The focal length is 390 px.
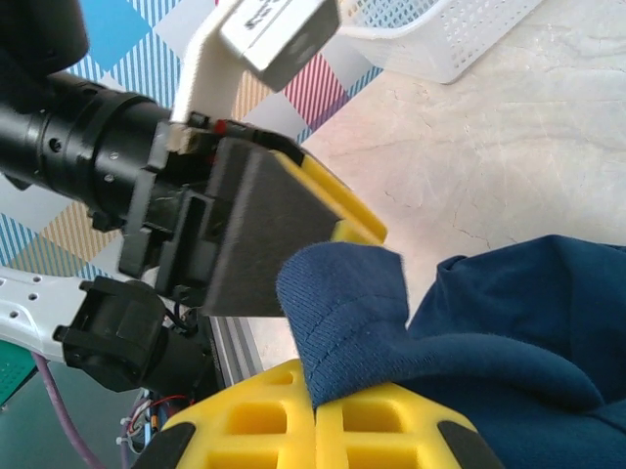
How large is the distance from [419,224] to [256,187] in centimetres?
28.0

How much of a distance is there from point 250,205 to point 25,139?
0.354ft

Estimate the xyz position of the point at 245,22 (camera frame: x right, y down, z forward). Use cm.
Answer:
(-2.3, -7.8, 14.0)

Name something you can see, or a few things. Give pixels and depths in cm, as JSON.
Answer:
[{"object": "t-shirt", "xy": [347, 303], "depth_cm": 8.3}]

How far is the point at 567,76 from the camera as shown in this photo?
0.369 metres

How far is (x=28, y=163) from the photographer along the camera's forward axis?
0.160 meters

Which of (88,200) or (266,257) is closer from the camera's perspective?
(266,257)

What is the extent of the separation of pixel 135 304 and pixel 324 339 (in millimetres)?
319

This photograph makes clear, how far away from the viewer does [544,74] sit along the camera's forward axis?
0.389 metres

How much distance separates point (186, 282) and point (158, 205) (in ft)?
0.095

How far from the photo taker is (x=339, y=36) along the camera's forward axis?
0.609m

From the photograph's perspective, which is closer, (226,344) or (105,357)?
(105,357)

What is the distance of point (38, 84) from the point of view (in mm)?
145

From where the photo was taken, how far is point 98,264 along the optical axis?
0.645 metres

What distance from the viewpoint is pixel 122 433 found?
0.431 meters

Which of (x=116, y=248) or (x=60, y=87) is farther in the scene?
(x=116, y=248)

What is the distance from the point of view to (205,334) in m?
0.449

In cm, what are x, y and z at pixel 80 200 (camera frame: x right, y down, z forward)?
(-10.0, -1.5, 16.7)
